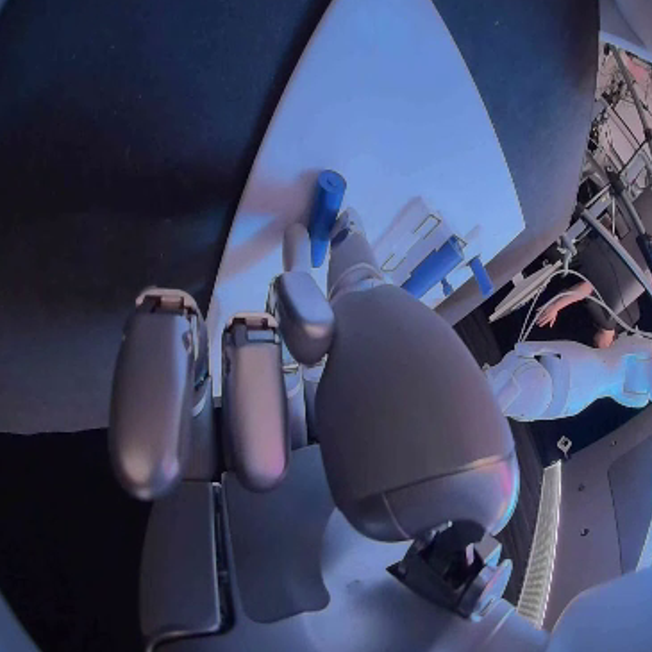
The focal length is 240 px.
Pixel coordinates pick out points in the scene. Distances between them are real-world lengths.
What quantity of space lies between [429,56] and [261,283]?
0.473 feet

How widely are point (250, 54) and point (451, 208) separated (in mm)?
174

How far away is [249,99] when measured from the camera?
7.3cm

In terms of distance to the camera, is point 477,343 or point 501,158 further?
point 477,343

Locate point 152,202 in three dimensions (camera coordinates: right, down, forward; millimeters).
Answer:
(-80, -43, 88)

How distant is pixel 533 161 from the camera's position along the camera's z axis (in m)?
0.159

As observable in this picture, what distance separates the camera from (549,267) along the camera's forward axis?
107.4 centimetres

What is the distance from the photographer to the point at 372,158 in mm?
111

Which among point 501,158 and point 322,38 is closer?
point 322,38

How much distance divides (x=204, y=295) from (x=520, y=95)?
9.59 inches

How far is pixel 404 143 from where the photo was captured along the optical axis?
0.110 m

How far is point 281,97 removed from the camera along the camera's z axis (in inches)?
2.96

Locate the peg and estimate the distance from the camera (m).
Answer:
[327, 204], 0.109 m

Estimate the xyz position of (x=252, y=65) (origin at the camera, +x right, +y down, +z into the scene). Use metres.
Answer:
(-0.028, -0.073, 0.063)

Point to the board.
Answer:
[386, 90]

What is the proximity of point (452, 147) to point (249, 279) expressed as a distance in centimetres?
14.9

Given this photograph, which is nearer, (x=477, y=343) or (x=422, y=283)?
(x=422, y=283)

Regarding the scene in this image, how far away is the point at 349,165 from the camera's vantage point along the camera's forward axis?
0.110 metres

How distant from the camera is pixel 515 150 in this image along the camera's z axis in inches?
5.54
